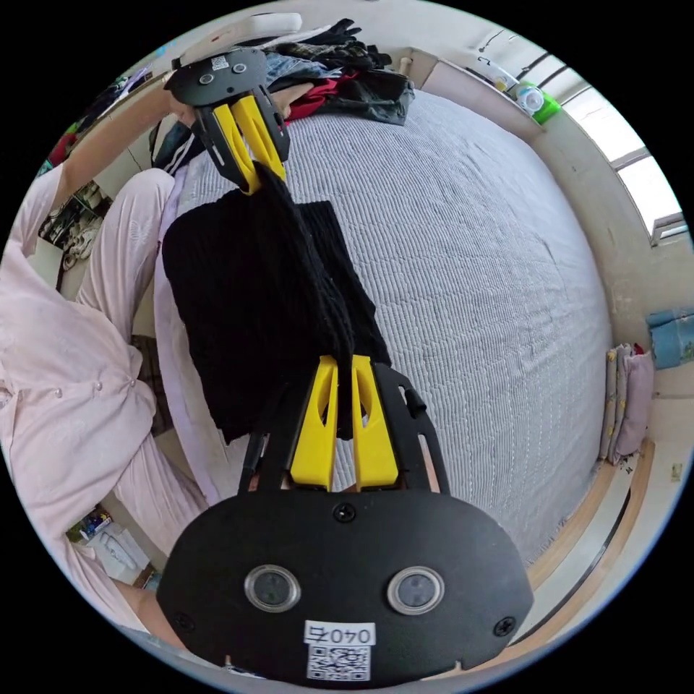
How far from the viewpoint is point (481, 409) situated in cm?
26.9

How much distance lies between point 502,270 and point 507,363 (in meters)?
0.175

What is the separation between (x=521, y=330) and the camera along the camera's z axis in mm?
298

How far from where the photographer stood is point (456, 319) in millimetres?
265

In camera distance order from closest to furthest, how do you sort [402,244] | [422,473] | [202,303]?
1. [422,473]
2. [202,303]
3. [402,244]

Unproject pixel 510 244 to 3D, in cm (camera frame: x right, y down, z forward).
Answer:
(35.2, -23.5, 30.9)

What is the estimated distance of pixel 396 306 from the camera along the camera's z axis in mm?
245

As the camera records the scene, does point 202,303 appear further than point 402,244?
No

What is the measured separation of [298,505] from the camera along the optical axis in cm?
4.5

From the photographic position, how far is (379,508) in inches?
1.75

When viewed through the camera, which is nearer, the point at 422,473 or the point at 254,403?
the point at 422,473

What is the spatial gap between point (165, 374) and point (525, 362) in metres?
0.580

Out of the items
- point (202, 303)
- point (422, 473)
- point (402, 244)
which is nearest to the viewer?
point (422, 473)

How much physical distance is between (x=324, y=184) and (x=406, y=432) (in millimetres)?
325

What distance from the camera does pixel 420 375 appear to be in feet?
0.809

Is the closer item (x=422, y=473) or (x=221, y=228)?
(x=422, y=473)

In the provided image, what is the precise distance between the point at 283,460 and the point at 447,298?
285 mm

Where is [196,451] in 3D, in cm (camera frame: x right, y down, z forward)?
(-19.1, 12.3, 19.9)

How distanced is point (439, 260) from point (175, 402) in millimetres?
411

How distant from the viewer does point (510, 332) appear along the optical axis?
0.288 metres

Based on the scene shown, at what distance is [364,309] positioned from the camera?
0.221 m

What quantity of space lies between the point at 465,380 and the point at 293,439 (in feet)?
0.900

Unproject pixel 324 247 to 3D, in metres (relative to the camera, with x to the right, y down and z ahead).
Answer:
(-0.026, -0.127, 0.220)
